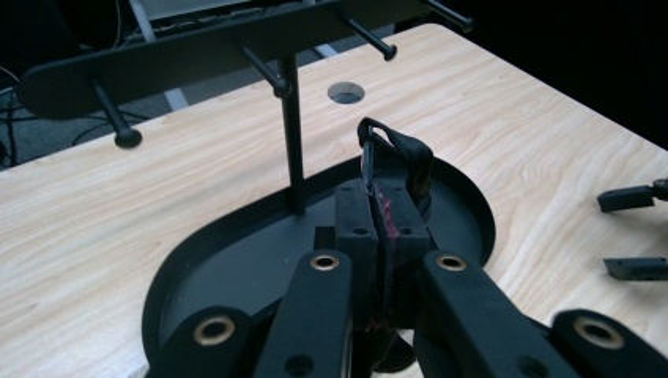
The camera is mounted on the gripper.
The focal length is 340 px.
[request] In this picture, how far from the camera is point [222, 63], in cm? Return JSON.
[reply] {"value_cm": 16.7}
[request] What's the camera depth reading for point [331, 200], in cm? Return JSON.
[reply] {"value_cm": 33.7}
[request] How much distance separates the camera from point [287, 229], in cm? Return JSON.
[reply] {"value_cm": 31.6}
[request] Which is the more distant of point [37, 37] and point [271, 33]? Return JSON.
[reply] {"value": "point [37, 37]"}
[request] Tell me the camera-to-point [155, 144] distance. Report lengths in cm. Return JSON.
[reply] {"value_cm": 38.4}
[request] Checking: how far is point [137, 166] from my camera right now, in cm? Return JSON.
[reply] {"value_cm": 36.2}
